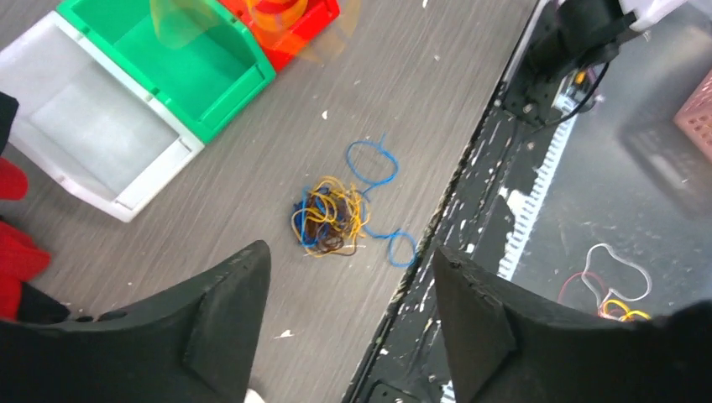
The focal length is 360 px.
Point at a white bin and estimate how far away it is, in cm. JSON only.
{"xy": [97, 133], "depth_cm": 42.1}
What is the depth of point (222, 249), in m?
0.437
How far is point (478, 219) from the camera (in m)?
0.503
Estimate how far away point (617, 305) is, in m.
0.524
